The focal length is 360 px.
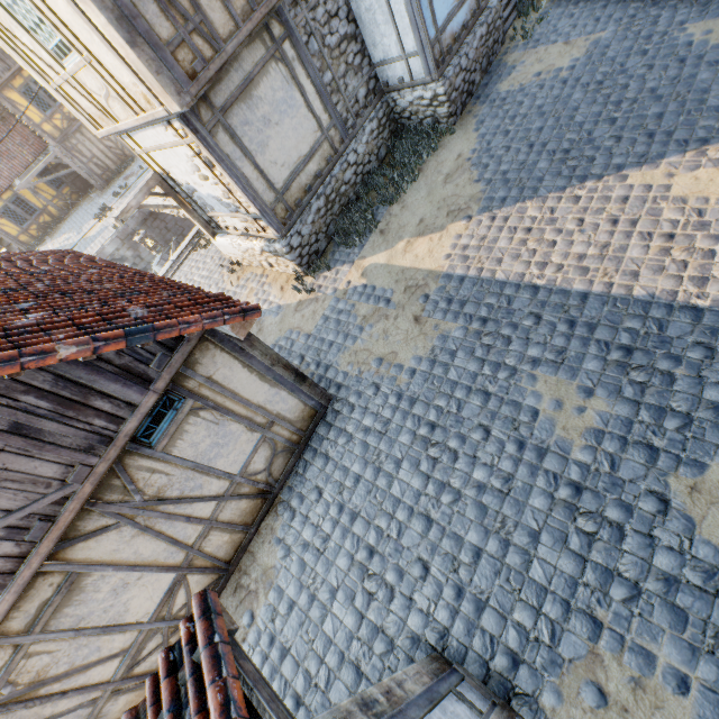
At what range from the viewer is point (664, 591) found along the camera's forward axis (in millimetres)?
3627

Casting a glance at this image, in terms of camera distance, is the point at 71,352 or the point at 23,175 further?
the point at 23,175

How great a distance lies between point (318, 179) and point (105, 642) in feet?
29.9

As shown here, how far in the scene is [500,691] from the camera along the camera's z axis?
12.5 ft

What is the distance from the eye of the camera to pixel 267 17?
6.21 metres

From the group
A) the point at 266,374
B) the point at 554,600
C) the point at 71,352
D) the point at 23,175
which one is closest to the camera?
the point at 71,352

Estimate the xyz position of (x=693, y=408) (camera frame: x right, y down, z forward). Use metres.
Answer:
(3.91, 0.57, 4.21)

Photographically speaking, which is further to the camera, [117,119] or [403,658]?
[117,119]

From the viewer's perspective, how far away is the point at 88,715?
183 inches

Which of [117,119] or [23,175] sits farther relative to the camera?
[23,175]

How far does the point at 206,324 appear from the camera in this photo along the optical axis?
11.5 ft

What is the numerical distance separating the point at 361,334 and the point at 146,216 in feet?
54.7

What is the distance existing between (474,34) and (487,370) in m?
8.72

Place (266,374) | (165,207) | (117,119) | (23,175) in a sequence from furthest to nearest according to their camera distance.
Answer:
(23,175)
(165,207)
(117,119)
(266,374)

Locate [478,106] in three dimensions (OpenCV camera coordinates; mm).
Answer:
(2957, -6320, 8969)

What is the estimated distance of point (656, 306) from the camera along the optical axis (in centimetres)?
492

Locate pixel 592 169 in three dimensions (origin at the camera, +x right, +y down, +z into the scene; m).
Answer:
(4.20, -3.43, 6.48)

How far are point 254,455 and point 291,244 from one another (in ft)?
16.0

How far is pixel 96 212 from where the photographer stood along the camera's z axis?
836 inches

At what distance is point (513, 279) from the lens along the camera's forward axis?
20.2 feet

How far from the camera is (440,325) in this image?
20.9ft

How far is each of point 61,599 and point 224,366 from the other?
309 cm

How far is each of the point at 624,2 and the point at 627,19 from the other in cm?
79
